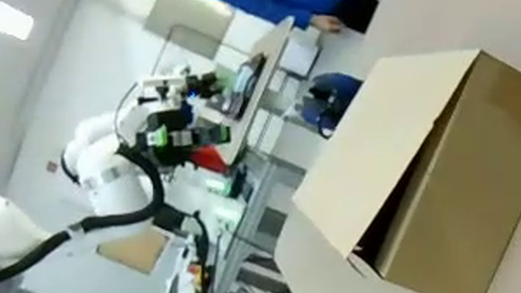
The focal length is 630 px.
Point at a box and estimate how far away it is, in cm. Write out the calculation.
Location: (433, 172)
Edges: (375, 277), (481, 51)
Apparent size = sqrt((481 - 375)^2 + (277 - 51)^2) = 250 px
Real size: about 18.1 cm
Depth = focal length * real size / apparent size = 630 * 18.1 / 250 = 45.6 cm
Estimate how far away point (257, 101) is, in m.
2.25
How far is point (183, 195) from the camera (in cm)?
251.9
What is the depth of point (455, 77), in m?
0.45
